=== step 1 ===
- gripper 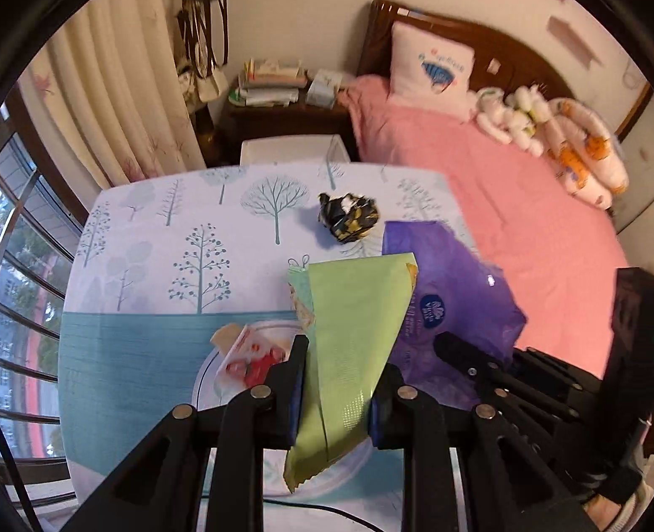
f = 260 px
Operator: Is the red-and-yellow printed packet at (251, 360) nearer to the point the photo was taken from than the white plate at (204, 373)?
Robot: Yep
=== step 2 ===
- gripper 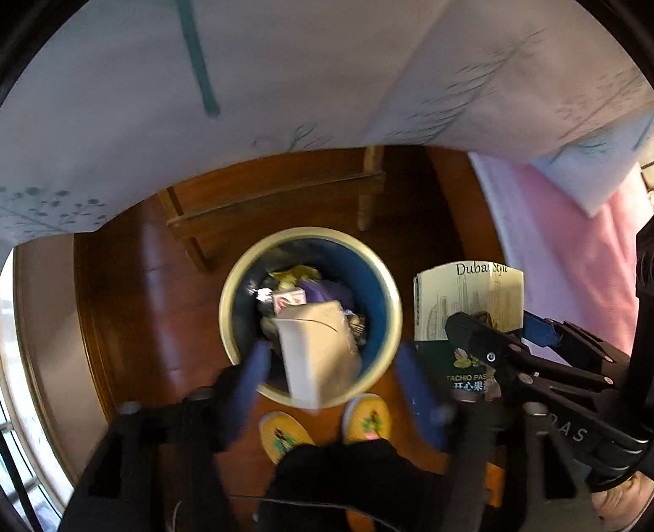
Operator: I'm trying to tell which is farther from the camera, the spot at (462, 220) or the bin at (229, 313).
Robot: The spot at (462, 220) is deeper.
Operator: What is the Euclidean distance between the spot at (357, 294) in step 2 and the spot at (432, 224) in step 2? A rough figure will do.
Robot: Roughly 36 cm in a straight line.
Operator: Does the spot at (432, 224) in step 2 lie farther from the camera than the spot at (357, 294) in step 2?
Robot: Yep
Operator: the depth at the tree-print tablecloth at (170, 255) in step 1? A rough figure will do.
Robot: I'd say 30 cm.
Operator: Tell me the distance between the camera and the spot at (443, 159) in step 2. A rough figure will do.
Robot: Close to 49 cm.
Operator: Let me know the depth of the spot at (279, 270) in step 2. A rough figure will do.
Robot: The spot at (279, 270) in step 2 sits about 43 cm away.
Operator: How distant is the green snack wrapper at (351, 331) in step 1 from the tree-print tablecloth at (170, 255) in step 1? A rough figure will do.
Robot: My estimate is 30 cm.
